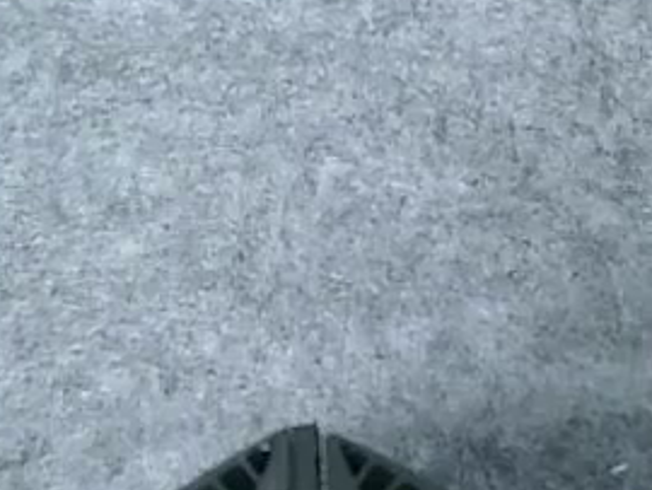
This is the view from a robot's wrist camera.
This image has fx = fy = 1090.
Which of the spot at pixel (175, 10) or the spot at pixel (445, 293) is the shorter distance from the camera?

spot at pixel (445, 293)

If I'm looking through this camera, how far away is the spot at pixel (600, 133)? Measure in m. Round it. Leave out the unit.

0.21

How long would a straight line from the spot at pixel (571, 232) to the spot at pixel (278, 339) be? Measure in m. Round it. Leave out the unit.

0.06

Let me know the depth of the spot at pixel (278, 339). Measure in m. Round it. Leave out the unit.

0.19

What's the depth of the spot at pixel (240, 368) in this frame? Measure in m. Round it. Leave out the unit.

0.19

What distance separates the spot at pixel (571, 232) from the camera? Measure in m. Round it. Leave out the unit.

0.20

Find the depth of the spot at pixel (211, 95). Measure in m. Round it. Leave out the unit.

0.22

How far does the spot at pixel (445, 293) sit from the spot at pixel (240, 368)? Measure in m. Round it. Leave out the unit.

0.04

